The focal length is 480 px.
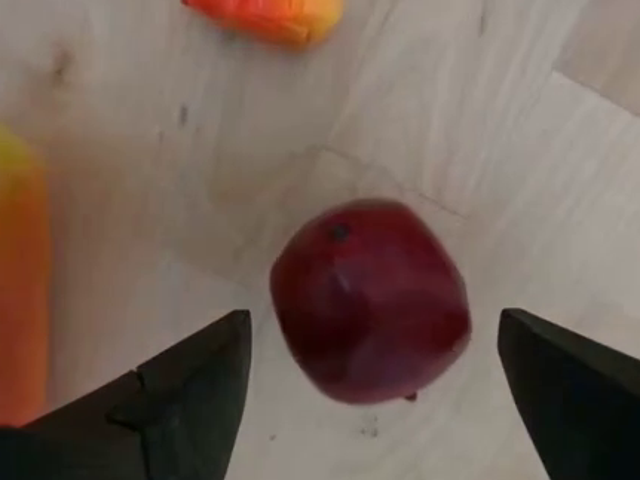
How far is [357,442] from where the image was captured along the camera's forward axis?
150 millimetres

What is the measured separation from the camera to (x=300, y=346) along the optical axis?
0.101m

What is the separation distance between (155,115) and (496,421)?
0.454 ft

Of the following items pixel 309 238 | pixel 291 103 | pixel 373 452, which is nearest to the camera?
pixel 309 238

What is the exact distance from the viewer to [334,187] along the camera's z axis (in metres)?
0.134

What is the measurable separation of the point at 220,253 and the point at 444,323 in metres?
0.066

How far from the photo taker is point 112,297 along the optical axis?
5.36 inches

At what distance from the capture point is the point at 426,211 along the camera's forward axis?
13.8 centimetres

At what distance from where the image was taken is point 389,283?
3.81 inches

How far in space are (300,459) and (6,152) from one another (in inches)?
4.64

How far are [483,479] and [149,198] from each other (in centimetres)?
13.8

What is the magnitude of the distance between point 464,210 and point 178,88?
0.086 metres

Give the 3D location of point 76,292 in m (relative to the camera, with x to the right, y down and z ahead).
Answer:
(-0.069, 0.015, 0.135)

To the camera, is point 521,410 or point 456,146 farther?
point 456,146

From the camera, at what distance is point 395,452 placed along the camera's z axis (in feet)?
0.499

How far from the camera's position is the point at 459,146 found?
0.134m

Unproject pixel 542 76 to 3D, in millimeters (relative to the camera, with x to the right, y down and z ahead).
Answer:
(62, -45, 132)

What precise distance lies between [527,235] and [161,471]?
11.8cm

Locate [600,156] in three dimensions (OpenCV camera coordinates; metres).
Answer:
(0.082, -0.024, 0.138)

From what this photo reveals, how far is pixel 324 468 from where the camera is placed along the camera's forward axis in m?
0.152

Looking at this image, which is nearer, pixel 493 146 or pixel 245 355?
pixel 245 355

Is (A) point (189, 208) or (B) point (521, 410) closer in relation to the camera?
(B) point (521, 410)

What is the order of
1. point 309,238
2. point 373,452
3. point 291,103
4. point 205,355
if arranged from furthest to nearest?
point 373,452 > point 291,103 > point 309,238 > point 205,355
